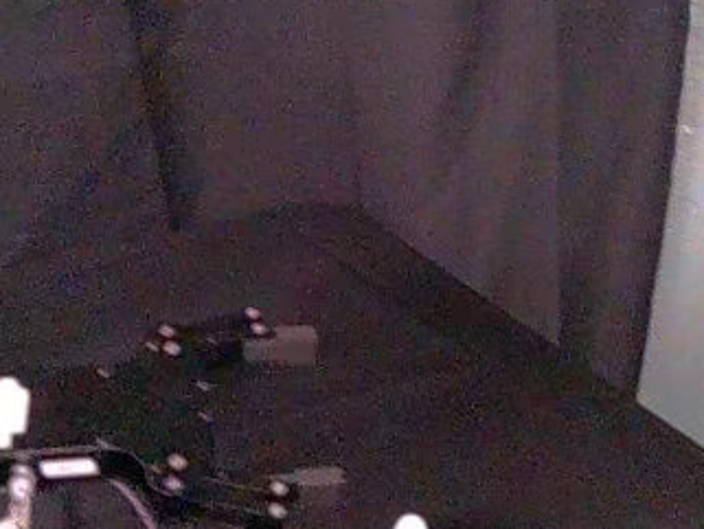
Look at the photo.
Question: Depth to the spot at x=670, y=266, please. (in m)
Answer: Close to 0.913 m.

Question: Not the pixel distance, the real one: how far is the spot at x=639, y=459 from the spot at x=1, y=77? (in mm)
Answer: I get 584 mm.

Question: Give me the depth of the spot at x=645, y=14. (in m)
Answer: 0.793 m or so.

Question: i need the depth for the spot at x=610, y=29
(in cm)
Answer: Roughly 81.0 cm.

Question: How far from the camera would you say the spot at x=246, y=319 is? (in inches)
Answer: Depth: 16.4 in.

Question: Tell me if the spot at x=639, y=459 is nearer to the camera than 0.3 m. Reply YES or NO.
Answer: NO

